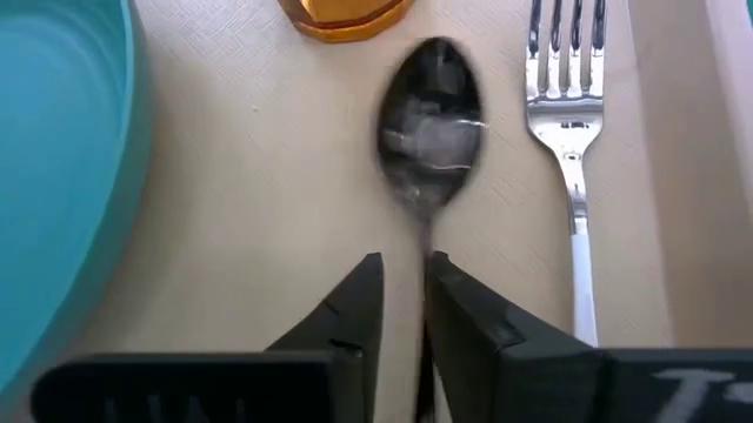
[request] What translation of the gripper, in its own frame, lands the fingertips on the orange-handled fork?
[reply] right 2.1 in, up 1.4 in, forward 1.3 in
[request] How far must the end effector move forward until its tips are level with the dark spoon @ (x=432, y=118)?
[reply] approx. 1.3 in
[request] The dark spoon — how much sideways and how much up or down to line up?
[reply] right 0.3 in, up 1.6 in
